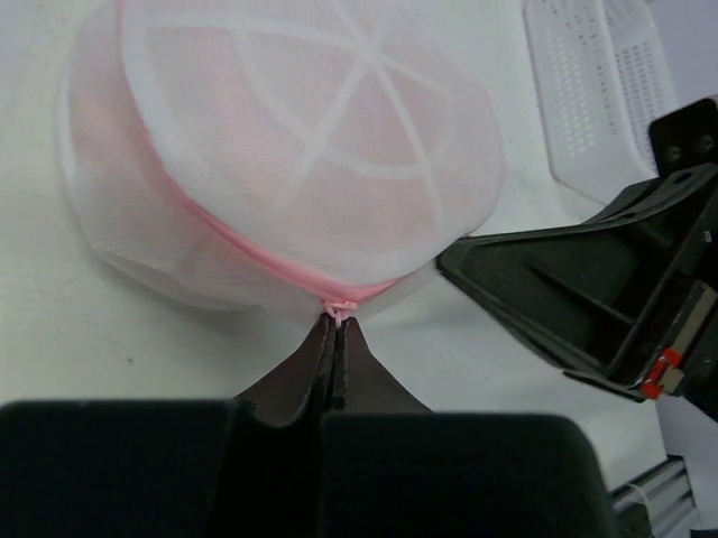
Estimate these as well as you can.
The picture puts the spot at (x=561, y=233) at a depth of 18 centimeters.
Between the spot at (x=643, y=233) and the spot at (x=609, y=172), the nearer to the camera turns out to be the spot at (x=643, y=233).
From the viewpoint of this photo, the spot at (x=646, y=371) is 16 centimeters away.
